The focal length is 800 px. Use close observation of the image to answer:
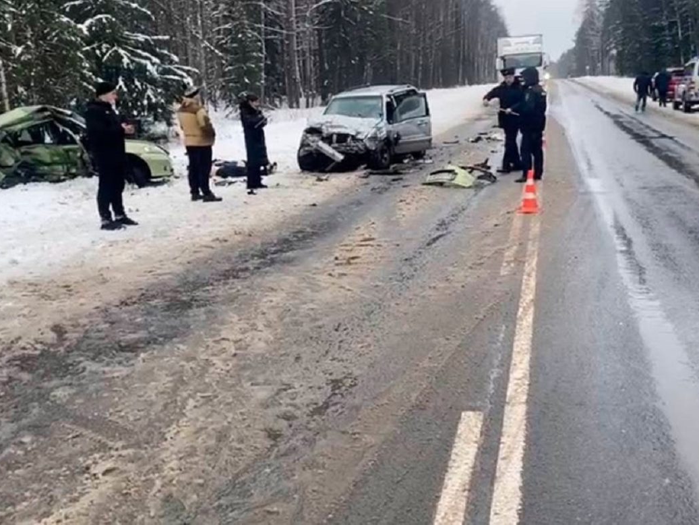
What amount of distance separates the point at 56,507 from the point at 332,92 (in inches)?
2240

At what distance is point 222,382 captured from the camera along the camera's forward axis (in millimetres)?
4847

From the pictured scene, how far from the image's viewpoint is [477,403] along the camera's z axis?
14.4 ft

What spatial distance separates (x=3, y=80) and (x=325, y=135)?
29.0ft

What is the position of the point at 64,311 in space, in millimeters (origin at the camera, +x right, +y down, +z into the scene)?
(-2386, 409, 6637)

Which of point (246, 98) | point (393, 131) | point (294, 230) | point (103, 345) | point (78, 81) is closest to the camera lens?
point (103, 345)

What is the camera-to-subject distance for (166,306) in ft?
21.9

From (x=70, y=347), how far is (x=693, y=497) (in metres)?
4.15

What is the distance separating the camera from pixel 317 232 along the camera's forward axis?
32.6ft

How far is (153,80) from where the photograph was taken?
24404mm

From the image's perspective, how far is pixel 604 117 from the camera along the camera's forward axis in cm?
3101

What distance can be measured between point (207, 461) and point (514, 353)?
88.3 inches

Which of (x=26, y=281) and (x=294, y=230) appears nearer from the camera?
(x=26, y=281)

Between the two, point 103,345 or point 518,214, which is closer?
point 103,345

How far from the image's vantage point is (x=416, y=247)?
8.62 meters

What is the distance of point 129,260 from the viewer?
8548mm

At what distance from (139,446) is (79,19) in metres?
22.0

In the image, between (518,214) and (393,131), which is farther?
(393,131)

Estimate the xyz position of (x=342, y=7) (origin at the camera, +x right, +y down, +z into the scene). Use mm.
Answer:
(-504, -17245, 54061)

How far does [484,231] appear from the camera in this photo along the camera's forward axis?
30.5 feet

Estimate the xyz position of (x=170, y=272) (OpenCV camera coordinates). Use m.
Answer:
(-1.79, 0.10, 7.98)

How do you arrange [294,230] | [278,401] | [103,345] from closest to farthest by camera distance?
1. [278,401]
2. [103,345]
3. [294,230]

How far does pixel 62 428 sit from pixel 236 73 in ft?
124
